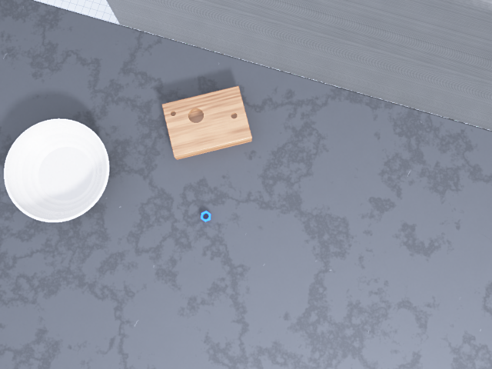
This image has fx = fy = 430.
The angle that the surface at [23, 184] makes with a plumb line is 49 deg.
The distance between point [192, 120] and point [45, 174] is 17cm.
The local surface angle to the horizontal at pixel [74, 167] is 0 deg.
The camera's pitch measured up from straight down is 8 deg.
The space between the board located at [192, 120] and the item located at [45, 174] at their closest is 6cm.
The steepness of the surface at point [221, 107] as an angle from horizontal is 0 deg.
